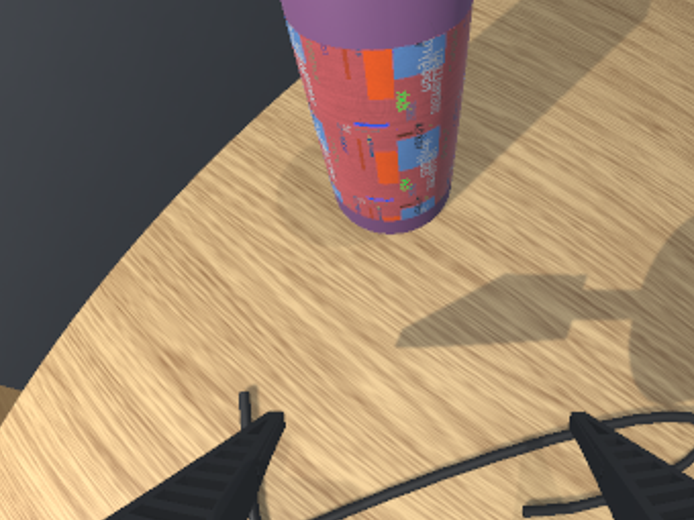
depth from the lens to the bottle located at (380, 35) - 5 inches.
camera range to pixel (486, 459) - 7 inches.
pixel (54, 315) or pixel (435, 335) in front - Pixel (435, 335).
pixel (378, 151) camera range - 7 inches.
